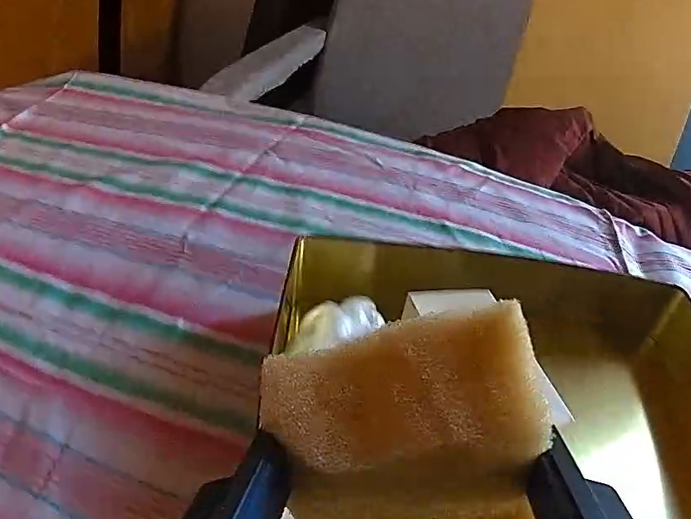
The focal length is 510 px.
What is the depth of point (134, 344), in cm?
26.8
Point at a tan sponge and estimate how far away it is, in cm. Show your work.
Pixel: (415, 428)
Endpoints: (291, 459), (549, 414)
Size in pixels = √((549 − 291)² + (459 − 414)²) = 262 px
Physical size ≈ 5.4 cm
Depth = focal length × physical size / size in pixels = 510 × 5.4 / 262 = 10.5 cm
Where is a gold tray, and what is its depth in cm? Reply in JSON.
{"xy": [668, 428], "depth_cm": 30.0}
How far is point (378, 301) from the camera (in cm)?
32.1
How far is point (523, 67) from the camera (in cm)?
89.7
